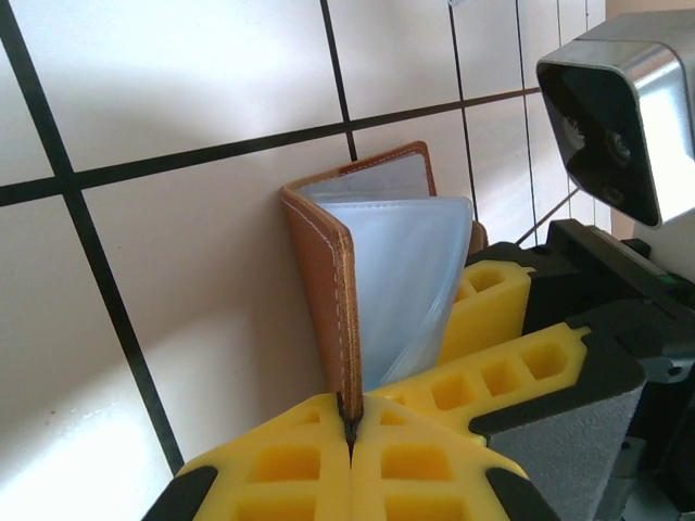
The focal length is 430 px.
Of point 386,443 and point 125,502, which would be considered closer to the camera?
point 386,443

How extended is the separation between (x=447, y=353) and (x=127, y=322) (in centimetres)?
9.3

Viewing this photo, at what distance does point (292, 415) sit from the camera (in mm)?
80

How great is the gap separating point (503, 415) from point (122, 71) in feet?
0.397

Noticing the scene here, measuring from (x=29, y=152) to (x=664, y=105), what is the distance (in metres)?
0.131

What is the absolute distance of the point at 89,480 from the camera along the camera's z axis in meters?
0.101

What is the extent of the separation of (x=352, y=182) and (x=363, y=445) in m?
0.112

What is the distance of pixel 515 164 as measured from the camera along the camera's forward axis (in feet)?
0.968

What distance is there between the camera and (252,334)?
13.5cm

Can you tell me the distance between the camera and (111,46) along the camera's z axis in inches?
3.96

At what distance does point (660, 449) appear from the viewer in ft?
0.363

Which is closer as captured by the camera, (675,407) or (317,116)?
(675,407)

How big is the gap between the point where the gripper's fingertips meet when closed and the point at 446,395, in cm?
3.1

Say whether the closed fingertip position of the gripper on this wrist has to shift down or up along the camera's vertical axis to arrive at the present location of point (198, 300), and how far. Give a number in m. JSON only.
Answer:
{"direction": "up", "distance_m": 0.024}

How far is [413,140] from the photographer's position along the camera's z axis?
0.198 meters

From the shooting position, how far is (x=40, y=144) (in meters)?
0.091

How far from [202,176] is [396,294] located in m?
0.064

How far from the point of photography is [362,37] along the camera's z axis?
6.64 inches

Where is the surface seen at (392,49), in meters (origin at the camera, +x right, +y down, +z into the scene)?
(0.020, -0.092, 0.184)

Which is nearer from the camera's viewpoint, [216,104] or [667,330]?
[667,330]

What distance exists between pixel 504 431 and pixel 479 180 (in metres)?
0.186

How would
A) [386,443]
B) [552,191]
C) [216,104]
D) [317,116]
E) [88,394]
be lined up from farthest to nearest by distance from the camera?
[552,191], [317,116], [216,104], [88,394], [386,443]

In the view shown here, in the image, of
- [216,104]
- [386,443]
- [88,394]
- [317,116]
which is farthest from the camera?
[317,116]

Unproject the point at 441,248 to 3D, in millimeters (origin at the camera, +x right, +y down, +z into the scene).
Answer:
(27, -4, 123)

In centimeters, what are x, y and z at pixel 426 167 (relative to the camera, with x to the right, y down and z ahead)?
(3.9, -4.6, 20.6)

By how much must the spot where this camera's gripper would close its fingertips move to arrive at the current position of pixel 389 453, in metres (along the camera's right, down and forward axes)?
(0.006, -0.003, -0.024)

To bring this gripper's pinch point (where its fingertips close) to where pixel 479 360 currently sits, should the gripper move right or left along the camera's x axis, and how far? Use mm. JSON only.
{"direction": "right", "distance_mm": 34}
